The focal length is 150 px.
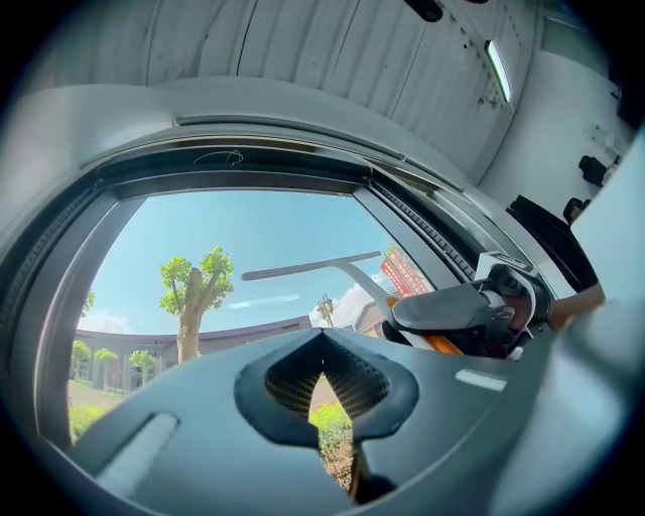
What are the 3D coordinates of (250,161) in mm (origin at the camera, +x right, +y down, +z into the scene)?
(-157, -206, 290)

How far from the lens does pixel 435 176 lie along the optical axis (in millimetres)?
1515

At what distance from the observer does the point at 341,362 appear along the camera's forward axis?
81 mm

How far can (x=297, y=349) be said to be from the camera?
0.076 meters

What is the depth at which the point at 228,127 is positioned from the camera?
0.610m

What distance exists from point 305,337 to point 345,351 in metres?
0.025

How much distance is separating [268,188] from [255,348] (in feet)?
1.408

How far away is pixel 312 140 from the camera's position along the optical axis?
29.0 centimetres

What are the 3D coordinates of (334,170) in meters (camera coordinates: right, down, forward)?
(0.034, -0.227, 0.383)

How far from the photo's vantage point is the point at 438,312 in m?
0.085

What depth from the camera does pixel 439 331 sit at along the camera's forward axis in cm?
8.2

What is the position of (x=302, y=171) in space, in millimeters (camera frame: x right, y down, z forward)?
(-46, -202, 344)

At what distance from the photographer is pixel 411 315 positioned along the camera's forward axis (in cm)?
9.4

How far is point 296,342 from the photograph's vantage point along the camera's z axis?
0.267 ft
